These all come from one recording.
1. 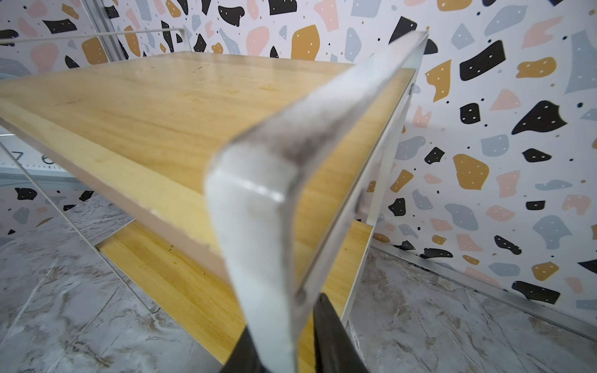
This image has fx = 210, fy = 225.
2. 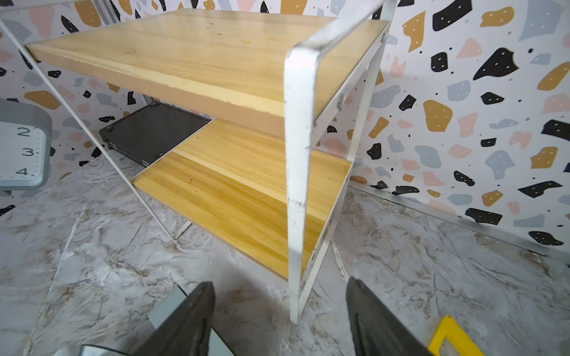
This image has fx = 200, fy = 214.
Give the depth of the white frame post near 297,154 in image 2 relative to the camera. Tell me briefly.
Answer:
Around 8.6 centimeters.
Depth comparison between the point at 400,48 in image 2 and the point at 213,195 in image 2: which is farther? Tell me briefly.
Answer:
the point at 400,48 in image 2
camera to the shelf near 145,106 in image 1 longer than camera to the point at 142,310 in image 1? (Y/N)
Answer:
N
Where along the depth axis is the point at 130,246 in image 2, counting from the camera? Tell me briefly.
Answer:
Estimated at 41.3 centimeters.
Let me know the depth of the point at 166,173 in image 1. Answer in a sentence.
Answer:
I'd say 6.6 centimeters.
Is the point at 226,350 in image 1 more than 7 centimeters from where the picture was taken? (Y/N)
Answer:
Y
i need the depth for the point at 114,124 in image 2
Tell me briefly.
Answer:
About 62.5 centimeters from the camera.
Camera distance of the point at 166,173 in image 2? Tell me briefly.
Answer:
Close to 31.6 centimeters.
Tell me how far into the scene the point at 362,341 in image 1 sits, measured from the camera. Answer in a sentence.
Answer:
I'd say 31.5 centimeters.
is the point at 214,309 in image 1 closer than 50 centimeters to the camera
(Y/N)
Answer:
Y
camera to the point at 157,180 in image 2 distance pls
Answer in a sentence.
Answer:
It's 30.8 centimeters away.
